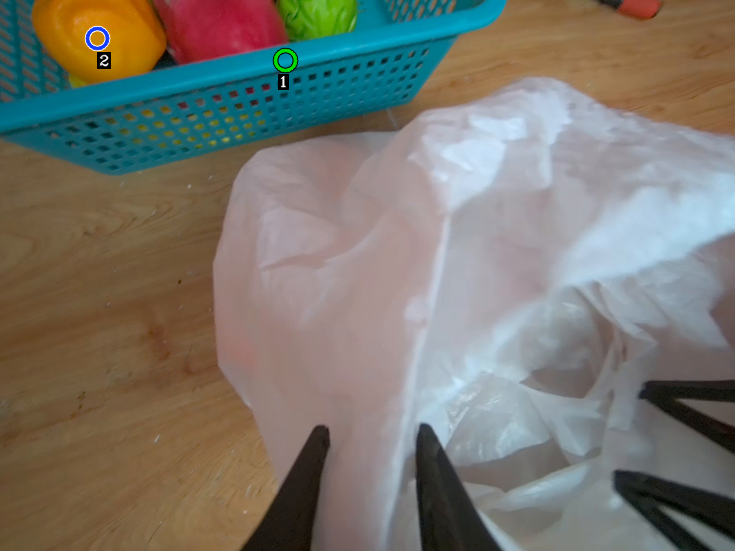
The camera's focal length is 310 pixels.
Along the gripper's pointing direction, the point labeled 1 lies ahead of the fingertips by 0.15 m.
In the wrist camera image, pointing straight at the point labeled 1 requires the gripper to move up.
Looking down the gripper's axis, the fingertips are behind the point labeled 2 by 0.18 m.
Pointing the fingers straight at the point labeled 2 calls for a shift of 0.18 m to the left and 0.12 m up.
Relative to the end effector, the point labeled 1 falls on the left.
